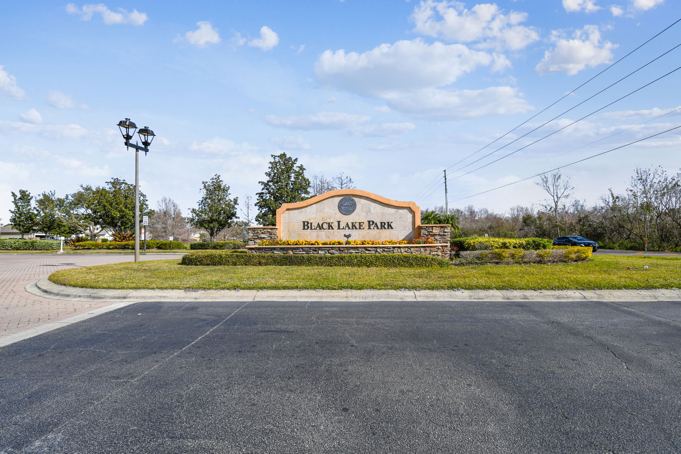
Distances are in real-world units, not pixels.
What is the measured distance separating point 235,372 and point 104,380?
4.39 feet

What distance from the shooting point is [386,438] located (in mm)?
2695

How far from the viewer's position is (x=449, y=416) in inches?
119

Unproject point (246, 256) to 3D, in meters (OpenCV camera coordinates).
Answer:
(-3.79, 1.18, 14.45)

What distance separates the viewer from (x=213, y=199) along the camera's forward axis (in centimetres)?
3581

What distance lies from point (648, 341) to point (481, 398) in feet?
11.5

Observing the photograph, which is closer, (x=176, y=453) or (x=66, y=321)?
(x=176, y=453)

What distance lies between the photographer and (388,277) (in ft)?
35.2

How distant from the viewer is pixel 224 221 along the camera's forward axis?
119 ft

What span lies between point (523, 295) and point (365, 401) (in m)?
6.68

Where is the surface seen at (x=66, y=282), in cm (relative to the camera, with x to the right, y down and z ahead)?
(-764, 156, 1004)

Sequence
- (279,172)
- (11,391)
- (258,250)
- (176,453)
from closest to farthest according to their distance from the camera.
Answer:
(176,453) < (11,391) < (258,250) < (279,172)

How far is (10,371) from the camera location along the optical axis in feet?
13.3

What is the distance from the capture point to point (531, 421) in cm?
294

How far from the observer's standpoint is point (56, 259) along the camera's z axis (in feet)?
68.6

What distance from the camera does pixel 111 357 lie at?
455cm

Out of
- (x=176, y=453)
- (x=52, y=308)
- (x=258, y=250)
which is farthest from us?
(x=258, y=250)

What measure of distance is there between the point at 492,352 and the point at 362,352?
1669 millimetres

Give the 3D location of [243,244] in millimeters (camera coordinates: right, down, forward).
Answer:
(-8779, 1596, 32594)

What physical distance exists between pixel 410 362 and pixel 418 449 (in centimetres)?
173

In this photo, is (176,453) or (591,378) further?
(591,378)

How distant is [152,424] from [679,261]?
64.9ft

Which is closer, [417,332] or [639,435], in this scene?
[639,435]
